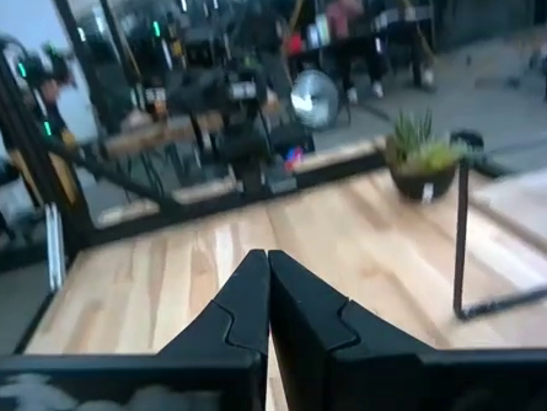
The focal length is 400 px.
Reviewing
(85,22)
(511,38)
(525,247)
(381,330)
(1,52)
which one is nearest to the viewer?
(381,330)

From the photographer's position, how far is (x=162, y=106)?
0.581 metres

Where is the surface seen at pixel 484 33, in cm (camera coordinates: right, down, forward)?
(229.3, -187.1, 456.5)

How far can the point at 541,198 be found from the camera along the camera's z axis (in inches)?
12.13

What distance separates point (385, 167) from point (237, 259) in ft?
1.192

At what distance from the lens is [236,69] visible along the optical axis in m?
0.559

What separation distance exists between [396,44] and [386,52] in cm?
12.4

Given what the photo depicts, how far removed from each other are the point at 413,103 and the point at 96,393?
15.911 ft

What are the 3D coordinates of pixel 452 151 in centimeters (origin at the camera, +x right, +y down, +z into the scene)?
(26.8, -8.1, 62.9)

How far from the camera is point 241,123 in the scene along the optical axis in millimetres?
717

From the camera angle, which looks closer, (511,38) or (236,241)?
(236,241)

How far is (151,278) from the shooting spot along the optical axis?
0.618 m

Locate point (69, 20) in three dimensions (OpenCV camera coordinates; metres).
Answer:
(-1.544, -1.402, 2.888)

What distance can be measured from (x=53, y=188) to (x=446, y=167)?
26.41 inches

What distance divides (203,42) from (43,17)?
3.124 meters

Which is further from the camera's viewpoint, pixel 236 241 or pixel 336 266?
pixel 236 241

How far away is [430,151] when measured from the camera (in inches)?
24.65

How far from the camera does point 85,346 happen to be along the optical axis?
499mm

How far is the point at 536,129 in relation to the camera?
3187 mm

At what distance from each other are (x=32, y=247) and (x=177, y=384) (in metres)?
0.894

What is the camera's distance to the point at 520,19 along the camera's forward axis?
4.555m

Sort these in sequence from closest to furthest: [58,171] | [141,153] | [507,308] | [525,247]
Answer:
[507,308], [525,247], [58,171], [141,153]

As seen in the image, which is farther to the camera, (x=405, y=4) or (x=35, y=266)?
(x=405, y=4)
